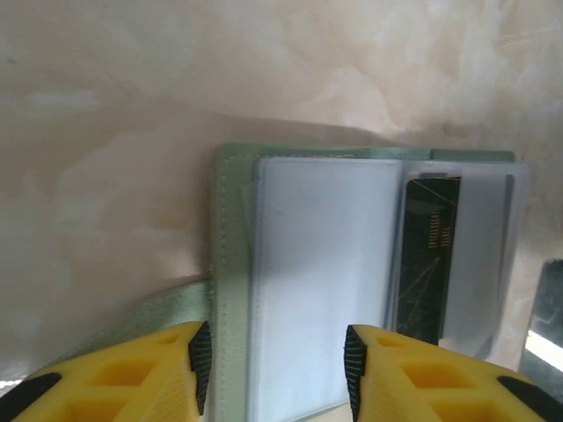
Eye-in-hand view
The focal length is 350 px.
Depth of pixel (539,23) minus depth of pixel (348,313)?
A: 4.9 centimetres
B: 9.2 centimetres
A
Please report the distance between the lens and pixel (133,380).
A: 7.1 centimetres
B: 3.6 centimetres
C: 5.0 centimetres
A
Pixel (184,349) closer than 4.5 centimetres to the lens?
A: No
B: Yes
A
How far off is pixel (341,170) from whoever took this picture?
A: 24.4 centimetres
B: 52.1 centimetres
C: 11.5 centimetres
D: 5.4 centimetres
C
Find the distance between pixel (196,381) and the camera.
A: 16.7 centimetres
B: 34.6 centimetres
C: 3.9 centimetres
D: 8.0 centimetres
D
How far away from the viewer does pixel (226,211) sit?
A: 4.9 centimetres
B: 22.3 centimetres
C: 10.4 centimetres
C
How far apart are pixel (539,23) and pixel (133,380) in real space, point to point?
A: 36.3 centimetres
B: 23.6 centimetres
B
